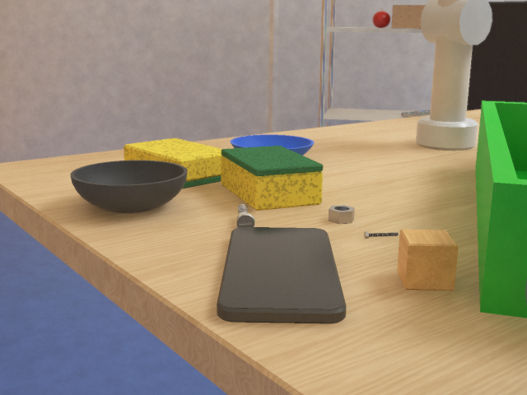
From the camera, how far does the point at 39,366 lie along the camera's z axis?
73.20 inches

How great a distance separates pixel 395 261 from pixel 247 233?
0.351 feet

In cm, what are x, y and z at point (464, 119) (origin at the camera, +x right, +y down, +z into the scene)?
(25.8, -10.0, 84.4)

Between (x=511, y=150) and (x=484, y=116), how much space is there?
0.13m

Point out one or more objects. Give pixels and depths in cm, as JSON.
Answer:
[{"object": "phone", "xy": [280, 277], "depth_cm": 39.2}, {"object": "nut", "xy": [341, 214], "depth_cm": 52.3}]

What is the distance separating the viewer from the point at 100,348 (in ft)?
6.45

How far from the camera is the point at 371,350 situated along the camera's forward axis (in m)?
0.32

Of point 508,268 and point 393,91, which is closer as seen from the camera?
point 508,268

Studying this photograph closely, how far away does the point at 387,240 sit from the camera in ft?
1.60

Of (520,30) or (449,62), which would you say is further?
(520,30)

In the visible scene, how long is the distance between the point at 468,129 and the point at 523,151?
128 millimetres

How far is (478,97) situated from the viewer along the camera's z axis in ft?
5.37

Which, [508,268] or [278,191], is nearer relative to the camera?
[508,268]

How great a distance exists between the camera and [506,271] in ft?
1.17

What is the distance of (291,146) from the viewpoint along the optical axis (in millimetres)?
794

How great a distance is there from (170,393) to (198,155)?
48.80 inches

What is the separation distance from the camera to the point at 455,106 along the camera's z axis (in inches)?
32.76

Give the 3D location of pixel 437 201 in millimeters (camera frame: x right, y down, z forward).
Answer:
(159, 3, 597)
